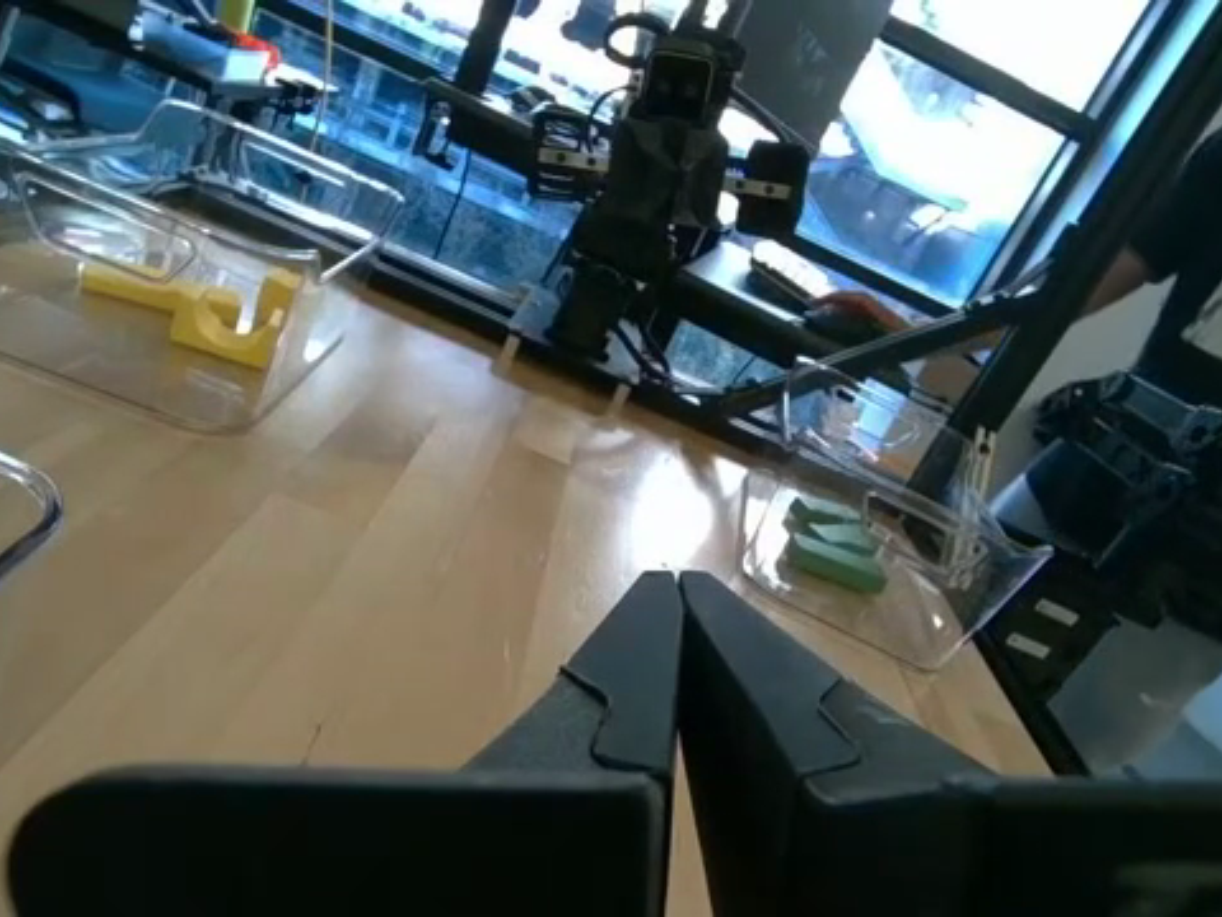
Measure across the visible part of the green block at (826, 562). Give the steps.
Real size ≈ 7.7 cm
Opposite edges: (787, 549), (883, 581)
Apparent size = √((883 - 787)² + (581 - 549)²) = 101 px
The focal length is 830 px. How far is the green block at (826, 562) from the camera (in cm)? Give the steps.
Depth = focal length · real size / apparent size = 830 · 7.7 / 101 = 63.3 cm
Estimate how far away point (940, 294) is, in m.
3.74
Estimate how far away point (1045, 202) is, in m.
3.52
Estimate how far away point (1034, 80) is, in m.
3.35
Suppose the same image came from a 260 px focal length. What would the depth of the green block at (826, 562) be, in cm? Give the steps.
Depth = focal length · real size / apparent size = 260 · 7.7 / 101 = 19.8 cm
